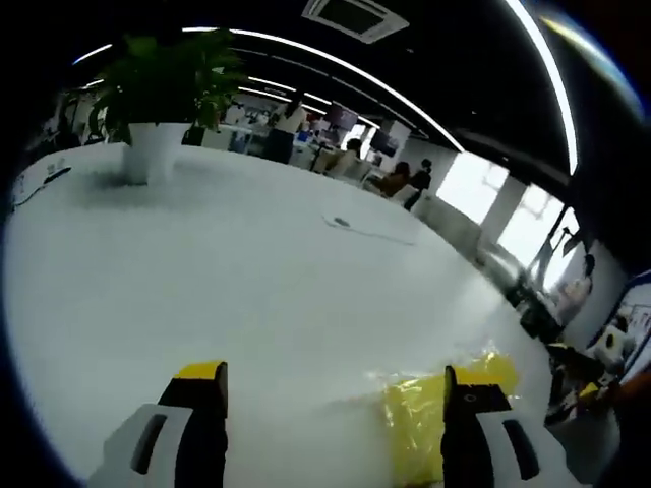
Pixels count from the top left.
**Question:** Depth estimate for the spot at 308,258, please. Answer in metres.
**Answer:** around 0.305 m

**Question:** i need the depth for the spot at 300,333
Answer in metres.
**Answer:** around 0.190 m

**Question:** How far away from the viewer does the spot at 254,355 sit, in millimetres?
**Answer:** around 151 mm

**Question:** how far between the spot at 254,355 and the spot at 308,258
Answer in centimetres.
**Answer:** around 17.5 cm

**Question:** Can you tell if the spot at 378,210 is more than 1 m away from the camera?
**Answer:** nope

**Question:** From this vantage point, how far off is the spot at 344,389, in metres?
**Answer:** around 0.158 m

